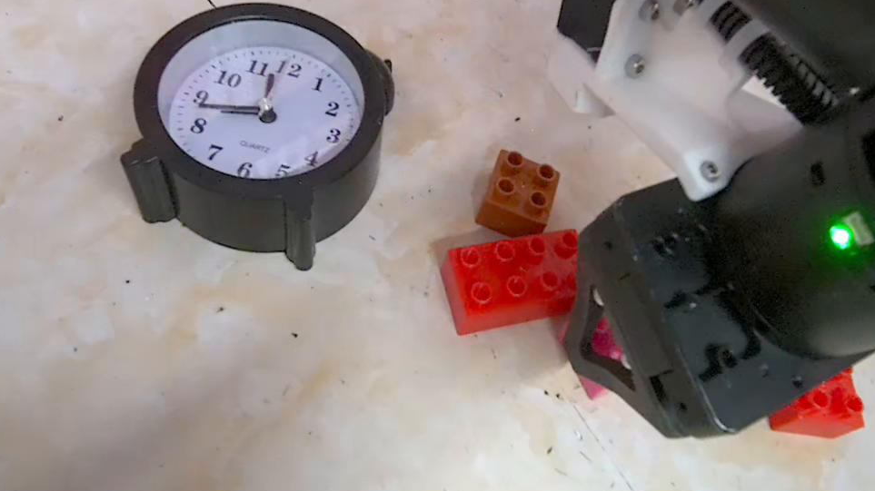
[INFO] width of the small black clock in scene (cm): 10.4
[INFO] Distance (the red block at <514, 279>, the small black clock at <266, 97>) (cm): 13.5
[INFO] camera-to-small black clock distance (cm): 27.8
